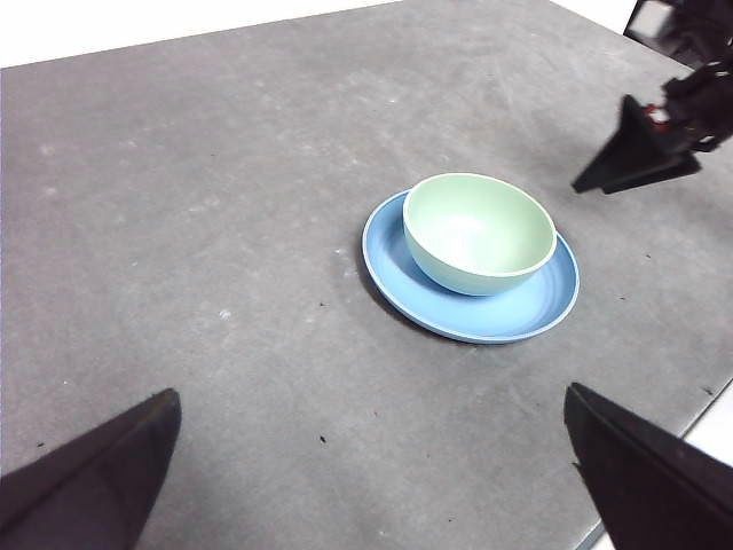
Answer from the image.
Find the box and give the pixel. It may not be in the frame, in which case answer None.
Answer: None
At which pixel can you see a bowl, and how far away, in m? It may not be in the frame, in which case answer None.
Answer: (480, 229), 0.52 metres
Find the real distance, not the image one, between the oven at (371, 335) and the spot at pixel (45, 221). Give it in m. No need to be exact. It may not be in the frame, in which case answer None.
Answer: None
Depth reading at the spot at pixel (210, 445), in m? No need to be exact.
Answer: 0.35 metres
